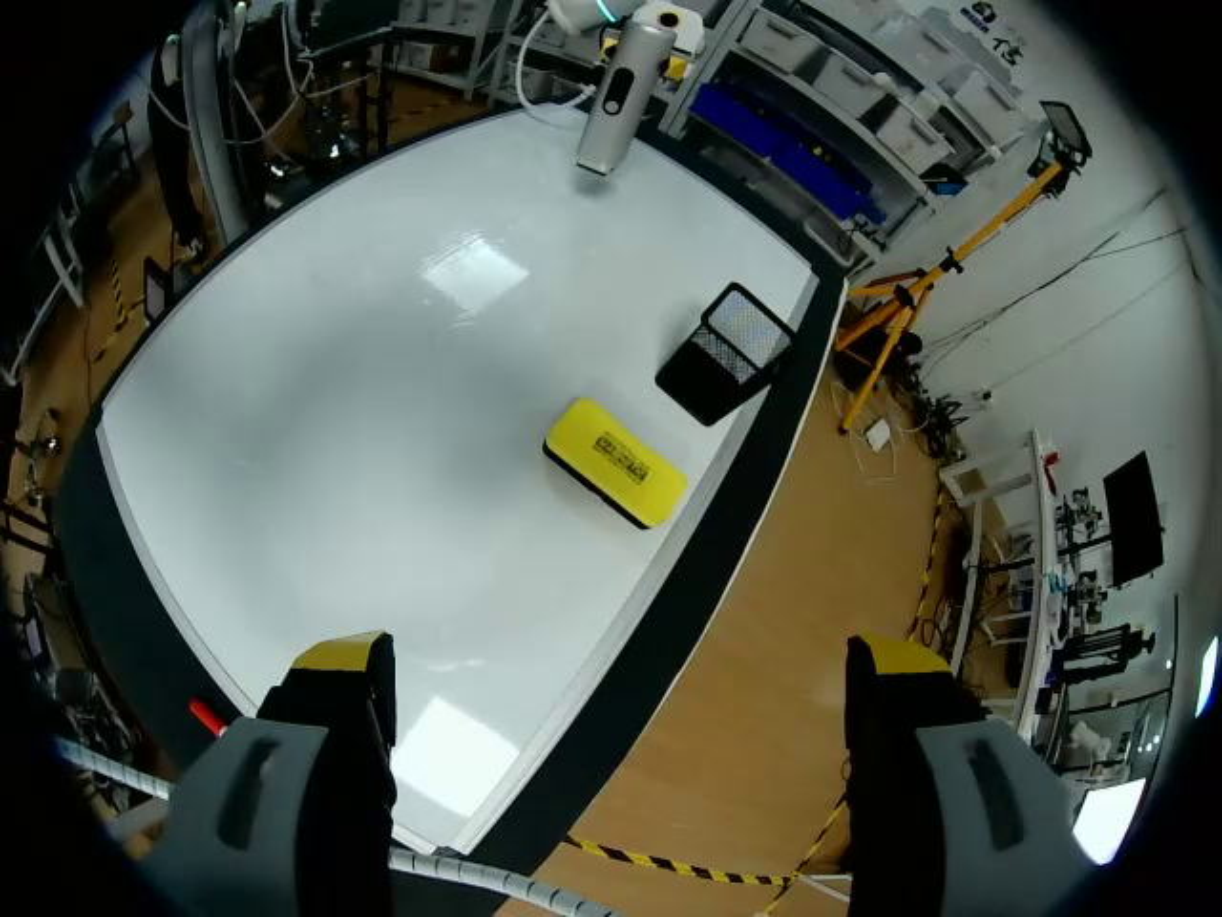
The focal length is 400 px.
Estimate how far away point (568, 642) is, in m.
0.272
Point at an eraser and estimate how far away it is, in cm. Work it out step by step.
Pixel: (615, 461)
Opposite edges: (559, 419), (677, 510)
Apparent size = √((677 − 559)² + (510 − 419)²) = 149 px
Physical size ≈ 11.2 cm
Depth = focal length × physical size / apparent size = 400 × 11.2 / 149 = 30.1 cm
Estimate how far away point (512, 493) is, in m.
0.294
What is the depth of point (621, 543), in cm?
31.1
